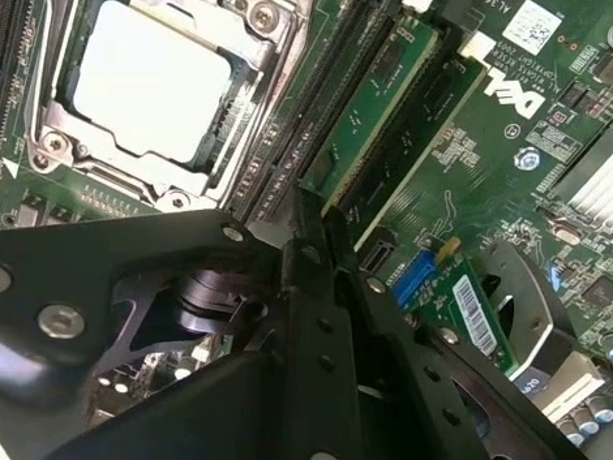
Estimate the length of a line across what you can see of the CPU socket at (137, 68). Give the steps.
Real span ≈ 7.8 cm
Opposite edges: (39, 49), (280, 97)
Span in the image = √((280 − 39)² + (97 − 49)²) = 246 px
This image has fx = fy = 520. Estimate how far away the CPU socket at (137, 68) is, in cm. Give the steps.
Depth = focal length × real span / span in the image = 520 × 7.8 / 246 = 16.5 cm
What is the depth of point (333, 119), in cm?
16.9
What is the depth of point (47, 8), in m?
0.156
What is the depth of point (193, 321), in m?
0.112
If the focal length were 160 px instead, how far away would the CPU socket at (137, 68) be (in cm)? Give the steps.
Depth = focal length × real span / span in the image = 160 × 7.8 / 246 = 5.1 cm
